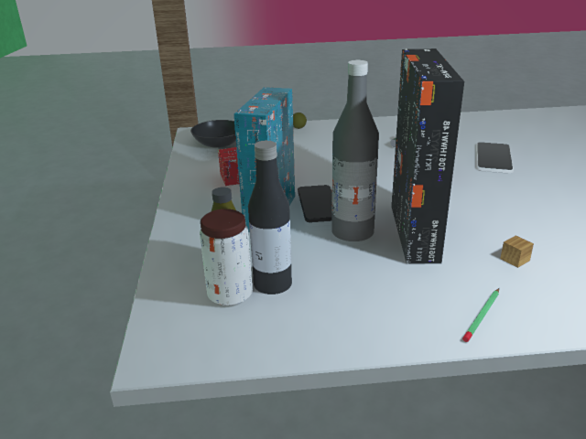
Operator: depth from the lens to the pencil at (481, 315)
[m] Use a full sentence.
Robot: Relative to the camera, the pencil at (481, 315) sits at a depth of 0.777 m.
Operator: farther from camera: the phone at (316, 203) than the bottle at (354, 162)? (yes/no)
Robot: yes
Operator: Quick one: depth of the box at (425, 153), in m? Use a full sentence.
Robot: The range from the camera to the box at (425, 153) is 0.813 m.
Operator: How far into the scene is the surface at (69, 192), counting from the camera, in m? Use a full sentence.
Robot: The surface at (69, 192) lies at roughly 2.673 m from the camera.
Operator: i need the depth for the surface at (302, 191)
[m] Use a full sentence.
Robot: The distance between the lens and the surface at (302, 191) is 1.132 m.
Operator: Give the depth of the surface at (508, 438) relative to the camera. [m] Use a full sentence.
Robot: The estimated depth of the surface at (508, 438) from the camera is 1.385 m.
